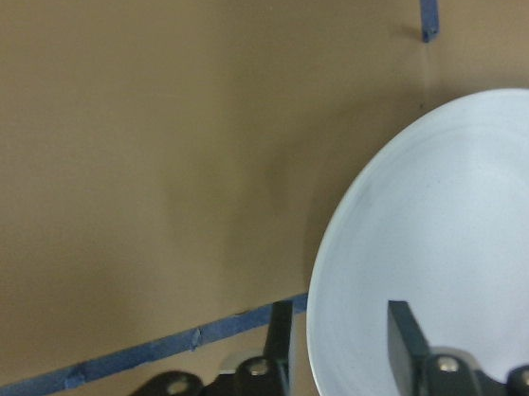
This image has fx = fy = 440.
Prompt: vertical offset, wrist-cam image, gripper line to the plate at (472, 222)
(in cm)
Response: up by 2 centimetres

Prompt: What is the projected distance from the fingertips to the plate along the approach direction? (in cm)
Response: 9 centimetres

Prompt: Measure the sideways offset of the plate from the jaws. (in cm)
Response: right by 8 centimetres

